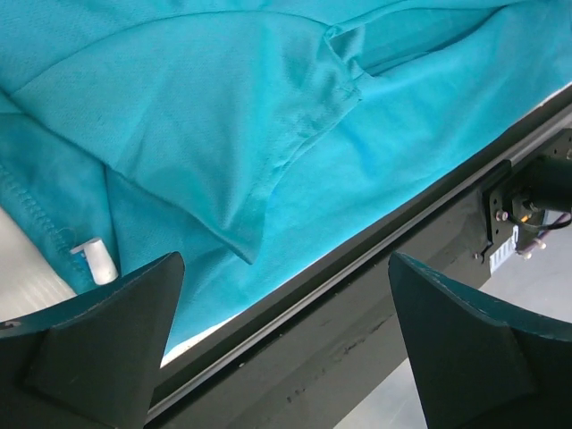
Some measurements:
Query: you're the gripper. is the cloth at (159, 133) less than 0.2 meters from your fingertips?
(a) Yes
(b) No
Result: a
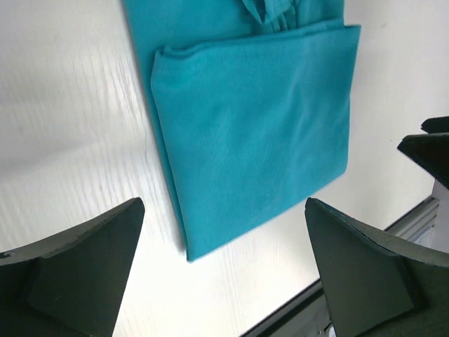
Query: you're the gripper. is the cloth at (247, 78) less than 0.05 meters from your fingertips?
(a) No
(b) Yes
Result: a
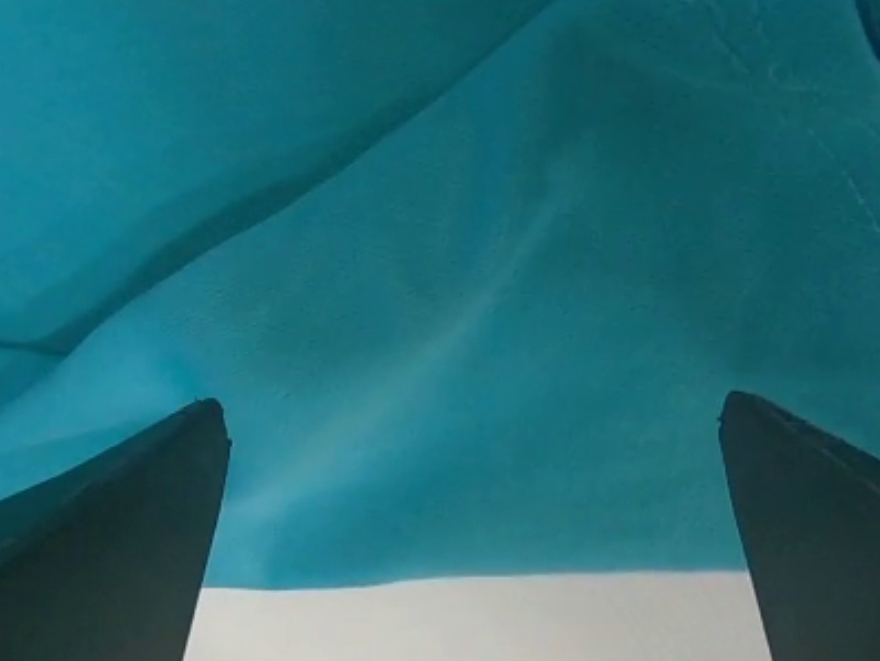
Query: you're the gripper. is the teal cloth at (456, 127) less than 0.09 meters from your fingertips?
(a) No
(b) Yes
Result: b
